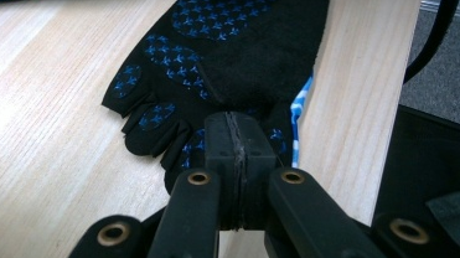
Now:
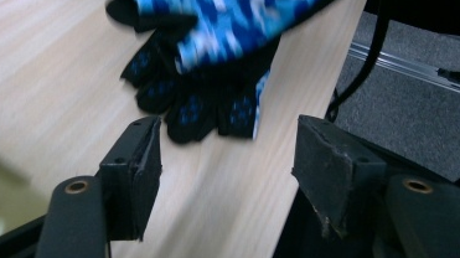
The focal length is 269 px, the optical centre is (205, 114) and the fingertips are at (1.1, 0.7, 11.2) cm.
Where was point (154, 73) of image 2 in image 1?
[145, 94]
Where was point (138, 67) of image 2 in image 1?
[124, 86]
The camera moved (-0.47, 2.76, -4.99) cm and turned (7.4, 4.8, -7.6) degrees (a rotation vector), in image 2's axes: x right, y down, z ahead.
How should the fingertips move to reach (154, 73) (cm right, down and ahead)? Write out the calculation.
In image 1: (145, 94)
Lens distortion: small
With the camera's turn undone = (145, 94) rotated by (-7.4, -4.8, 7.6) degrees = (122, 119)
Shift in y = 119 - 73 = 46 px
Pixels from centre = 119 - 114 = 5 px
Depth = (focal length * move down - pixels from centre * move ahead) / shift = (269 * 2.76 - 5 * (-4.99)) / 46 = (742.44 - (-24.95)) / 46 = 767.39 / 46 = 16.7 cm
Right of the camera = (x - centre x) * depth / focal length = (154 - 205) * 16.7 / 269 = -3.2 cm
Down from the camera = (y - centre y) * depth / focal length = (73 - 114) * 16.7 / 269 = -2.5 cm
Offset = (right, down, depth) - fingertips = (-3.2, -2.5, 16.7) - (1.1, 0.7, 11.2) = (-4.3, -3.2, 5.5) cm
Between the fingers? no
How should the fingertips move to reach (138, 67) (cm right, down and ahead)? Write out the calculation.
In image 1: (124, 86)
Lens distortion: small
With the camera's turn undone = (124, 86) rotated by (-7.4, -4.8, 7.6) degrees = (102, 108)
Shift in y = 108 - 67 = 41 px
Pixels from centre = 108 - 114 = -6 px
Depth = (focal length * move down - pixels from centre * move ahead) / shift = (269 * 2.76 - (-6) * (-4.99)) / 41 = (742.44 - 29.94) / 41 = 712.5 / 41 = 17.4 cm
Right of the camera = (x - centre x) * depth / focal length = (138 - 205) * 17.4 / 269 = -4.3 cm
Down from the camera = (y - centre y) * depth / focal length = (67 - 114) * 17.4 / 269 = -3.0 cm
Offset = (right, down, depth) - fingertips = (-4.3, -3.0, 17.4) - (1.1, 0.7, 11.2) = (-5.4, -3.7, 6.2) cm
Between the fingers? no
